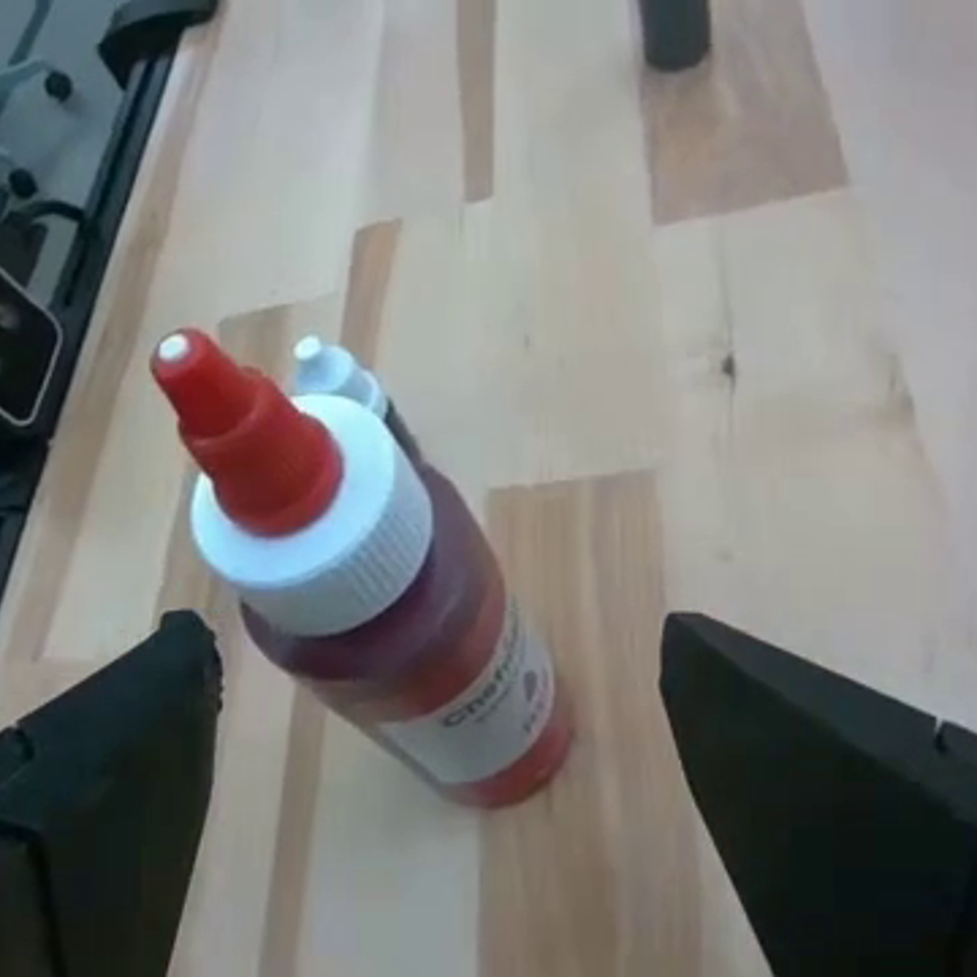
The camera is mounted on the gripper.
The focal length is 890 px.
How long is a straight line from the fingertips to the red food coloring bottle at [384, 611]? 0.01 m
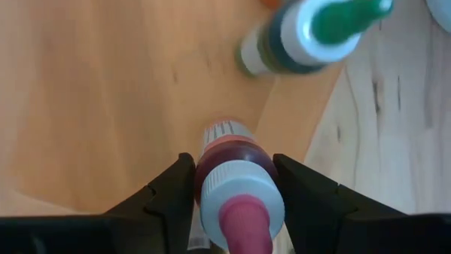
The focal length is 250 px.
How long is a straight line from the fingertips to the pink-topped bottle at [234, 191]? 0.03 m
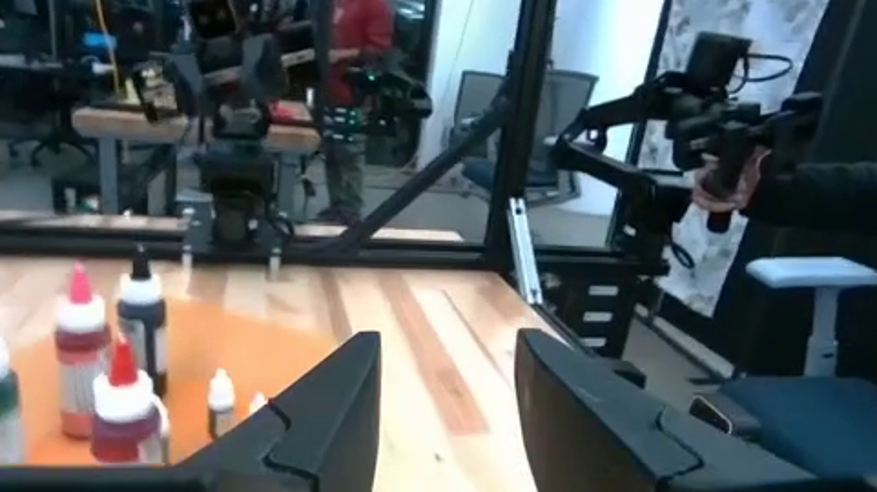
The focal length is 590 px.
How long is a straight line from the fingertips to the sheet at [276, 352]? 0.38 m
